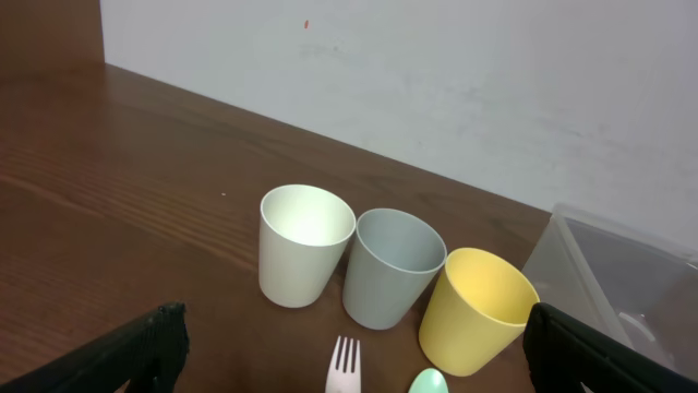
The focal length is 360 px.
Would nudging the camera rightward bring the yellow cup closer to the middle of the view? yes
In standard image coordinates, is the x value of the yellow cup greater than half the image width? yes
